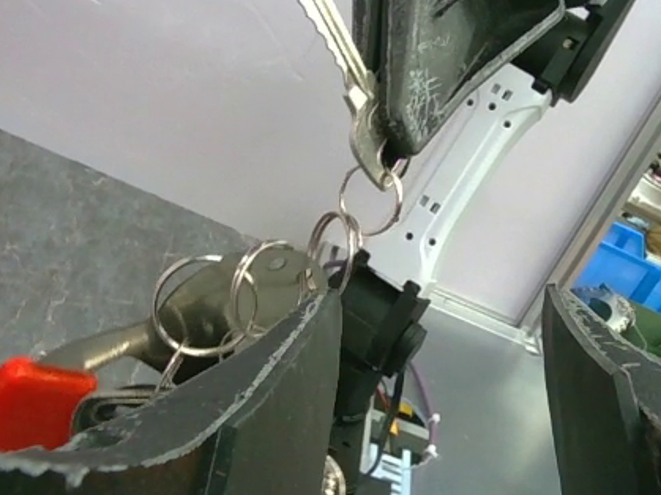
What's the as-the-crow-flies distance from the point at [529, 462] to the point at [302, 218] in m?
0.400 m.
is the point at [302, 218] further away than 0.54 m from cam
Yes.
What's the extra depth of the point at [571, 125] beyond the point at [576, 399] in m?
0.675 m.
I need the depth offset of the point at [60, 96] relative to the point at [529, 462], please. I need it in m.
0.182 m.
The point at [644, 136] from the point at [138, 115], distance in m?
0.602 m.
the depth at the point at [138, 115] in m?
0.842 m.
Estimate the camera's range to the point at [644, 136]. I need it in m.
0.767 m.
